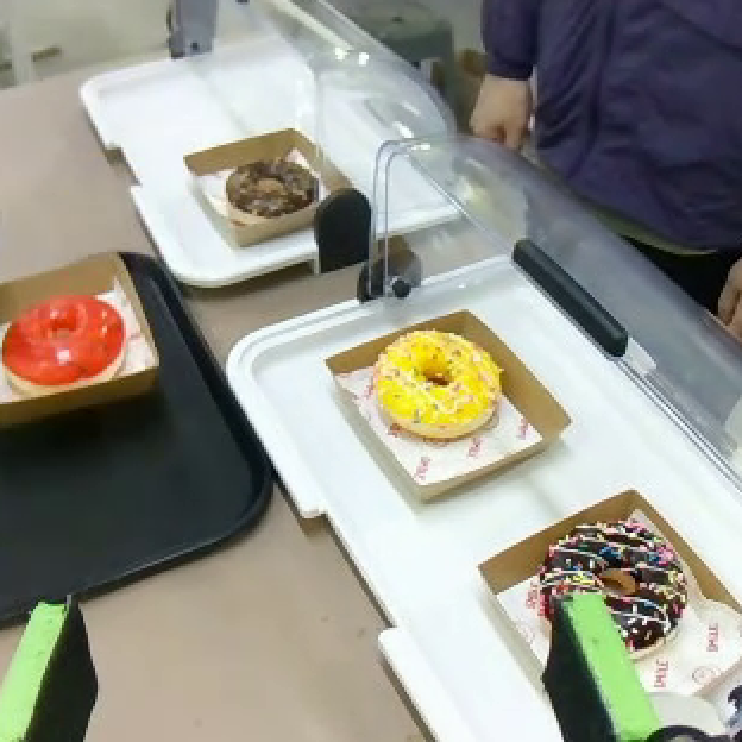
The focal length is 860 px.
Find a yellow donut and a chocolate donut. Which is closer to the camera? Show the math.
Yellow donut: at (434, 376), depth ≈ 63.9 cm
Chocolate donut: at (624, 564), depth ≈ 50.2 cm
Depths: 50.2 < 63.9
Answer: chocolate donut
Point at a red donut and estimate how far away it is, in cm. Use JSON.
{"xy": [65, 341], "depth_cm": 60.1}
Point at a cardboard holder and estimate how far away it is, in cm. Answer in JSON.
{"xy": [524, 388], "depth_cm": 63.5}
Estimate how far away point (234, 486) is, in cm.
59.4
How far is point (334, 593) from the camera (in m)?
0.537
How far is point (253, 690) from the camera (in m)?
0.485
